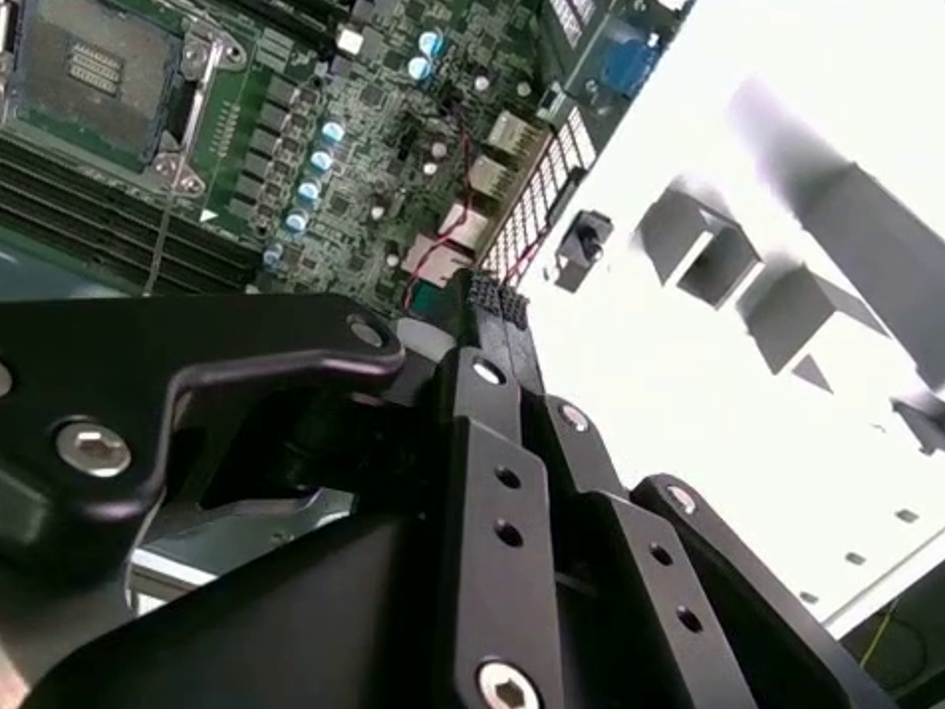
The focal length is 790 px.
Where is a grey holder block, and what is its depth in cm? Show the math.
Location: (719, 261)
Endpoints: (677, 286), (720, 213)
Size in the image = sqrt((720 - 677)^2 + (286 - 213)^2) = 85 px
Physical size ≈ 3.7 cm
Depth = focal length * physical size / size in the image = 790 * 3.7 / 85 = 34.4 cm
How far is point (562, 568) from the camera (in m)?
0.112
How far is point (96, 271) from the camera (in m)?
0.355
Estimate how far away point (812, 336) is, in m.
0.332
